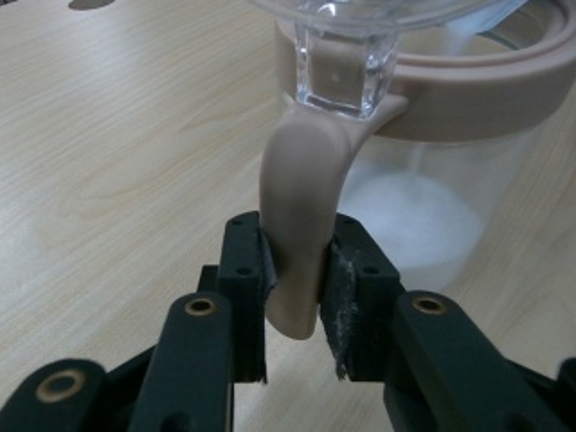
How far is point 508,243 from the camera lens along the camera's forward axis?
0.559 feet

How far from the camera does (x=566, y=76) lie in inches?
3.52

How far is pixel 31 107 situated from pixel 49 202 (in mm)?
104

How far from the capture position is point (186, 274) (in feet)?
0.518

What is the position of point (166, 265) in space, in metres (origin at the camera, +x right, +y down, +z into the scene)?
(-0.051, 0.021, 0.161)

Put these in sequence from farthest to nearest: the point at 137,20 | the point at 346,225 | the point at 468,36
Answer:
the point at 137,20 > the point at 468,36 > the point at 346,225

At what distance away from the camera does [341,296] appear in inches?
3.12

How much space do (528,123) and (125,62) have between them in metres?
0.284

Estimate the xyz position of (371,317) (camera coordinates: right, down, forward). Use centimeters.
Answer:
(1.6, 1.9, 7.6)

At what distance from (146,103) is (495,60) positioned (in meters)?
0.217

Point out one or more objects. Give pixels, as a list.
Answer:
- clear jar [454, 170]

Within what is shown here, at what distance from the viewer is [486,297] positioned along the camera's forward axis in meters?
0.152

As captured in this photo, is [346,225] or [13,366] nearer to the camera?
[346,225]

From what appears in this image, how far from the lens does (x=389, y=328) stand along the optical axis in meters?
0.077

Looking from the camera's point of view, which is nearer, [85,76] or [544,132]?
[544,132]

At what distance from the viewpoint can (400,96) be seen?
0.272 feet

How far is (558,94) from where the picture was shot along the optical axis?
0.305 ft

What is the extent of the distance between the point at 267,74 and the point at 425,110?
0.207 meters
